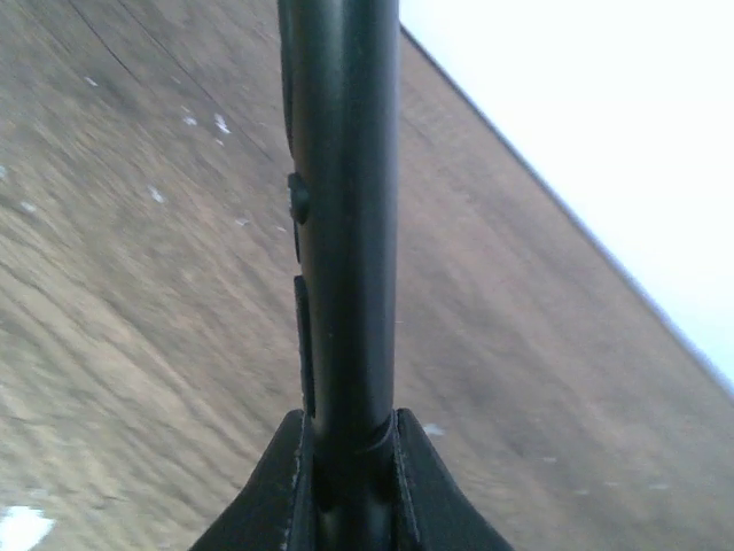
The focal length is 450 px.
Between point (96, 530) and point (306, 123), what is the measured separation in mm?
206

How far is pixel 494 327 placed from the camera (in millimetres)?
336

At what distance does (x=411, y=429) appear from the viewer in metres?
0.075

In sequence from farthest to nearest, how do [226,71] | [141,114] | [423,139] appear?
[423,139]
[226,71]
[141,114]

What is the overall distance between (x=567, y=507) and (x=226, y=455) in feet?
0.764

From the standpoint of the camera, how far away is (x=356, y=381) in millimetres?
66

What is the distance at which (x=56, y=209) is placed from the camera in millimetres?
224

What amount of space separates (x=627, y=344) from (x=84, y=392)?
424mm

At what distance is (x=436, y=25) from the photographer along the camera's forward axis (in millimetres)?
451

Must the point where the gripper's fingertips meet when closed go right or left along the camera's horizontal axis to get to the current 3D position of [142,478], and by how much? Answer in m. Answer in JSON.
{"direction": "left", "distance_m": 0.100}

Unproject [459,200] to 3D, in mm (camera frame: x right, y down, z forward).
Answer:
(79, -63, 375)

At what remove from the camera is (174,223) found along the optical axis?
25.0cm

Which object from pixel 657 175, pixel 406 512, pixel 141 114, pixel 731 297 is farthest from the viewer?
pixel 731 297

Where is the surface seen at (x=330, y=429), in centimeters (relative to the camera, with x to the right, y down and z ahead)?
(-0.5, 2.4, 6.9)

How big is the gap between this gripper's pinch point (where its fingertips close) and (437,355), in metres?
0.212

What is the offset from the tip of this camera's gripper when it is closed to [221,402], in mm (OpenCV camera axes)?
(-74, 30, 130)

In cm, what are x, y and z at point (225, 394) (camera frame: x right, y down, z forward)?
(-7.1, 6.0, 22.7)

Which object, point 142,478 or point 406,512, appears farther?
point 142,478

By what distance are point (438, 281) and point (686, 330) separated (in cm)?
34.9

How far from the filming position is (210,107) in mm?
293

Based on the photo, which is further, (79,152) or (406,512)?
(79,152)

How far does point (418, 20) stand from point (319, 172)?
47.7 cm

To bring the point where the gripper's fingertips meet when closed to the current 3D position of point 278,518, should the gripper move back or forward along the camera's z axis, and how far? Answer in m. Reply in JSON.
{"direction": "back", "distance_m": 0.041}

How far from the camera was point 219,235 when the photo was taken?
260 mm

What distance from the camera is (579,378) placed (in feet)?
1.179

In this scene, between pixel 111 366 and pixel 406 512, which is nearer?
pixel 406 512

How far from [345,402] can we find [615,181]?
467mm
